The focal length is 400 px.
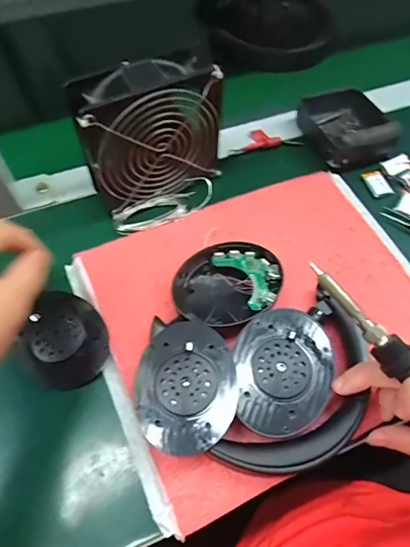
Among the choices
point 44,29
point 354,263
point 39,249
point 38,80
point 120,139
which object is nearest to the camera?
point 39,249

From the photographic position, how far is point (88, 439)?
40.9 cm

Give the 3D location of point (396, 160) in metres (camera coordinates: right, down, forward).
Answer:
(0.207, -0.122, 0.430)

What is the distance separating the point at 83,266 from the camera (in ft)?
1.146

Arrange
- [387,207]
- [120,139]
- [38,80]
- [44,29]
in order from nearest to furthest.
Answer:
[120,139]
[387,207]
[44,29]
[38,80]

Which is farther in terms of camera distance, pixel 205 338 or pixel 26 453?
pixel 26 453

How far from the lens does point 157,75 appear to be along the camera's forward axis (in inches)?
12.21

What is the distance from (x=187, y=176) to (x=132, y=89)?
4.13 inches

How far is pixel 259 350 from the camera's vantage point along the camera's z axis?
0.287m

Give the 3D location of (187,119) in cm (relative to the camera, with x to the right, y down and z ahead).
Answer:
(-1.5, -13.1, 33.8)

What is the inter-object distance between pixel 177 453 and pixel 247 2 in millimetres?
589

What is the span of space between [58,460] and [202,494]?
19.2cm

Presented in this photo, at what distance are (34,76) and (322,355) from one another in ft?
3.483

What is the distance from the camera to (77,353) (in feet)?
1.015

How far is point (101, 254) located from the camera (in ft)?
1.187

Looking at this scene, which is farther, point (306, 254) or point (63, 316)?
point (306, 254)

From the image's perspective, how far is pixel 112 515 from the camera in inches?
15.61

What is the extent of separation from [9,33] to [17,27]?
0.026 metres

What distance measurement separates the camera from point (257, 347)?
0.944ft

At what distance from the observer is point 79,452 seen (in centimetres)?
40.1

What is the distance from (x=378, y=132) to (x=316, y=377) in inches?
10.47

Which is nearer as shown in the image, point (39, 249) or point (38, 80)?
point (39, 249)

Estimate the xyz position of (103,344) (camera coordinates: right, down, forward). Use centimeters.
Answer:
(-8.0, 5.6, 31.5)
